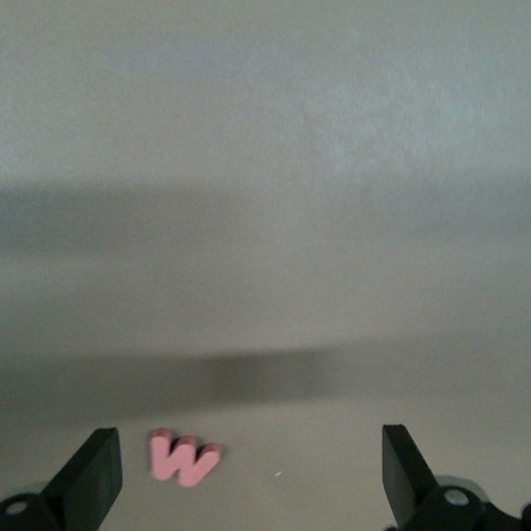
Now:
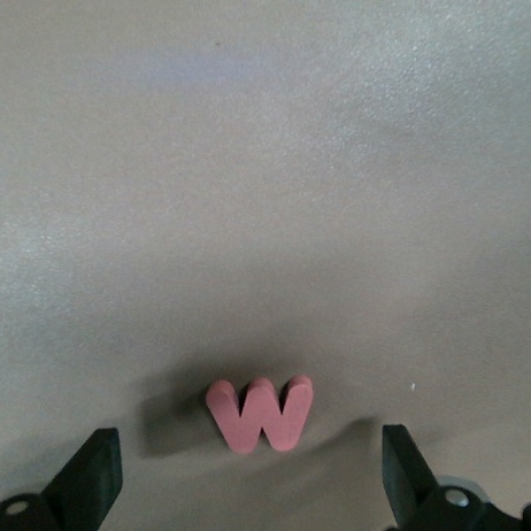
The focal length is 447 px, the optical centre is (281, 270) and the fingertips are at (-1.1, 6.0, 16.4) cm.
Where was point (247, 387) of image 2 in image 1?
[178, 439]
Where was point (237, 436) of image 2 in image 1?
[162, 468]
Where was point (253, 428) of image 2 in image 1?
[173, 466]
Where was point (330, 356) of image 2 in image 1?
[237, 439]
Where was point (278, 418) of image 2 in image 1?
[191, 467]
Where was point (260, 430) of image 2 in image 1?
[177, 469]
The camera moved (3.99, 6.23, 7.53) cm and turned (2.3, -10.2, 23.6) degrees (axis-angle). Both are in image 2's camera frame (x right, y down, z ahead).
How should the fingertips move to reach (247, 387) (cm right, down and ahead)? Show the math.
Same point in image 1: (178, 439)
Lens distortion: small
Corrected for the turn = (178, 439) rotated by (-2.3, 10.2, -23.6) degrees = (336, 469)
Parallax in x = 336 − 247 = 89 px
Pixels from centre = 336 − 281 = 55 px
Depth = (focal length × move right − pixels from centre × move ahead) / parallax = (447 × 3.99 − 55 × 7.53) / 89 = (1783.53 − 414.15) / 89 = 1369.38 / 89 = 15.4 cm
Right of the camera = (x − centre x) × depth / focal length = (247 − 281) × 15.4 / 447 = -1.2 cm
Down from the camera = (y − centre y) × depth / focal length = (387 − 270) × 15.4 / 447 = 4.0 cm
Offset = (right, down, depth) − fingertips = (-1.2, 4.0, 15.4) − (-1.1, 6.0, 16.4) = (-0.1, -2.0, -1.0) cm
Between the fingers? no
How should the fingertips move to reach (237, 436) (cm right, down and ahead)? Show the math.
Same point in image 1: (162, 468)
Lens distortion: small
Corrected for the turn = (162, 468) rotated by (-2.3, 10.2, -23.6) degrees = (333, 502)
Parallax in x = 333 − 237 = 96 px
Pixels from centre = 333 − 281 = 52 px
Depth = (focal length × move right − pixels from centre × move ahead) / parallax = (447 × 3.99 − 52 × 7.53) / 96 = (1783.53 − 391.56) / 96 = 1391.97 / 96 = 14.5 cm
Right of the camera = (x − centre x) × depth / focal length = (237 − 281) × 14.5 / 447 = -1.4 cm
Down from the camera = (y − centre y) × depth / focal length = (436 − 270) × 14.5 / 447 = 5.4 cm
Offset = (right, down, depth) − fingertips = (-1.4, 5.4, 14.5) − (-1.1, 6.0, 16.4) = (-0.3, -0.6, -1.9) cm
Between the fingers? yes
